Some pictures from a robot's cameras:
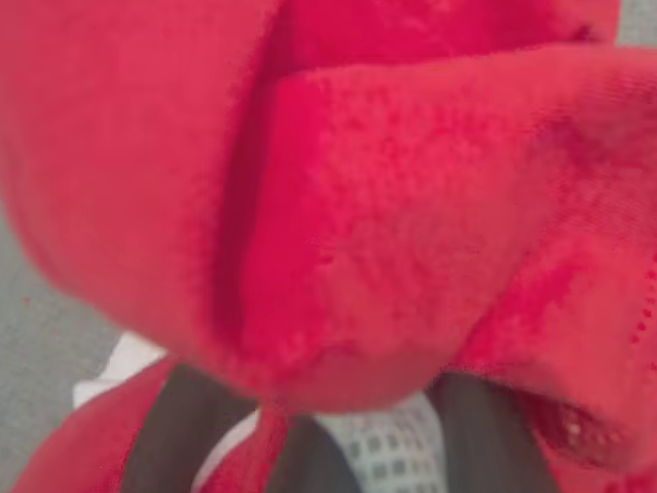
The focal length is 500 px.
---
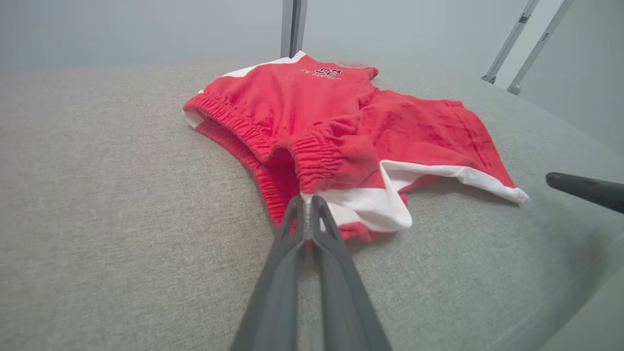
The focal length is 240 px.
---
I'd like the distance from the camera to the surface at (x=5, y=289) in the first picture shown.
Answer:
18.2 centimetres
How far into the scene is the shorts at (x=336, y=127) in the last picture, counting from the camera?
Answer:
13.3 centimetres
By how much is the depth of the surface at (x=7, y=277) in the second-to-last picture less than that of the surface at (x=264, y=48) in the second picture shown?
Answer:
48.2 centimetres
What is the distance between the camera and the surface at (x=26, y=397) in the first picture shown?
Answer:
15.9 centimetres
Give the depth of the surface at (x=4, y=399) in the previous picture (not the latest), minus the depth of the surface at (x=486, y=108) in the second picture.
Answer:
-21.8 centimetres
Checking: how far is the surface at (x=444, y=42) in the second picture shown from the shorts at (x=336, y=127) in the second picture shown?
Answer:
101.7 centimetres
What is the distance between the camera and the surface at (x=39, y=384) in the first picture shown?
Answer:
15.9 centimetres
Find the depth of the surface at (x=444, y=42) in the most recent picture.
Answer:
89.8 centimetres
